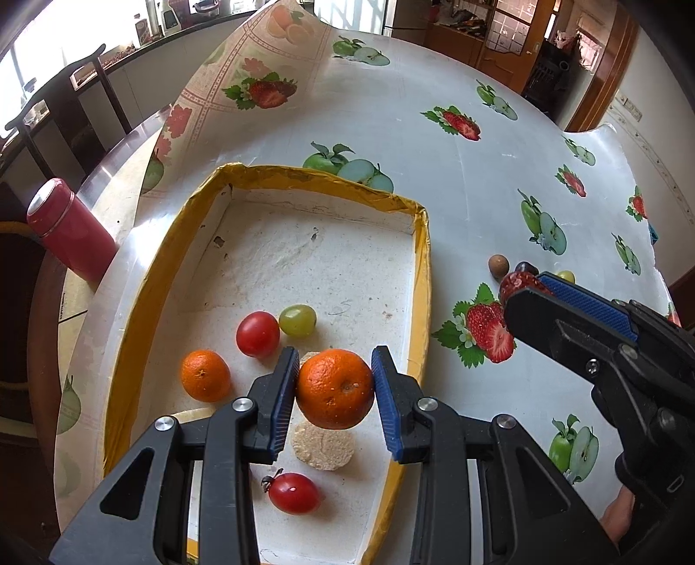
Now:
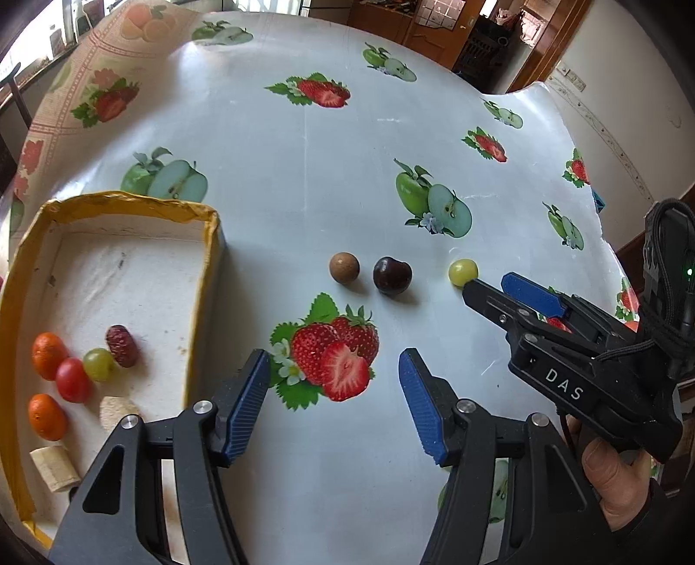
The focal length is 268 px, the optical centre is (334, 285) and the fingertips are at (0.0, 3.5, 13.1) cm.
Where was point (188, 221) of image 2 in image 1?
[391, 211]
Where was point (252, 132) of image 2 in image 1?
[421, 149]
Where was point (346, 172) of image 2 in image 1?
[490, 194]
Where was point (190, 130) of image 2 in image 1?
[365, 135]
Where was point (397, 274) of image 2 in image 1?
[532, 274]
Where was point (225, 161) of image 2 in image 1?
[404, 169]
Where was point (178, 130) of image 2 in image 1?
[352, 133]
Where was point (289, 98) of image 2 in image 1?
[441, 126]
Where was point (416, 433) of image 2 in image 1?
[539, 394]
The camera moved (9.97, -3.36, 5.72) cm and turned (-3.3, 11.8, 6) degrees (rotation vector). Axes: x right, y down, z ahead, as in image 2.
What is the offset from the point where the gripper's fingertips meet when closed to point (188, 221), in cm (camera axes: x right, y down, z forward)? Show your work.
In image 1: (391, 211)
Lens distortion: too large to triangulate
Depth by eye ~ 16.6 cm
Right of the camera ~ -10.3 cm
Down from the camera ~ -4.5 cm
Offset = (right, down, depth) - fingertips = (-10.3, -4.5, 16.6) - (0.0, 3.5, 13.1) = (-10.3, -8.0, 3.5) cm
Between the fingers? no
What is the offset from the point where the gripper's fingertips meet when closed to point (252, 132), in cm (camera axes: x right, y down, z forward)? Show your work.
In image 1: (421, 149)
Lens distortion: too large to triangulate
Depth by eye ~ 20.7 cm
Right of the camera ~ -7.4 cm
Down from the camera ~ -13.9 cm
Offset = (right, down, depth) - fingertips = (-7.4, -13.9, 20.7) - (0.0, 3.5, 13.1) = (-7.4, -17.4, 7.6) cm
Between the fingers? no
